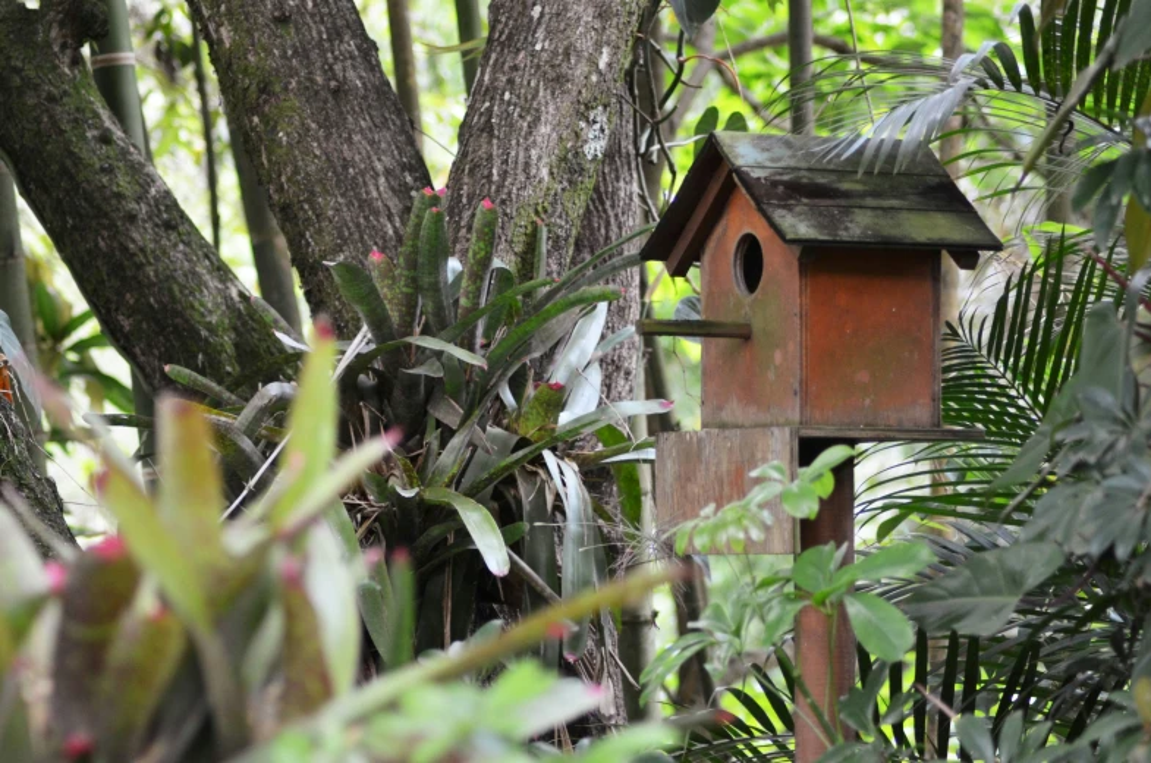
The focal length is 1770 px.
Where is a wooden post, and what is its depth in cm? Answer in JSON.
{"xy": [815, 627], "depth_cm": 134.2}
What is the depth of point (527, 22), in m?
1.893
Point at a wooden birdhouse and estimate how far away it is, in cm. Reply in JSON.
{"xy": [807, 305], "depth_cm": 137.3}
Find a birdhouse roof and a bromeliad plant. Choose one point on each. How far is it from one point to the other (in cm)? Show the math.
Birdhouse roof: pixel (820, 197), depth ≈ 138.0 cm
Bromeliad plant: pixel (466, 421), depth ≈ 164.0 cm
Difference in the image plane ≈ 34.4 cm
Depth difference = 164.0 - 138.0 = 26.0 cm
Straight-line distance = sqrt(difference in the image plane^2 + depth difference^2) = sqrt(34.4^2 + 26.0^2) = 43.1 cm
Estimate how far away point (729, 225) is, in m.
1.483
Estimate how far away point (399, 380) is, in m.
1.673
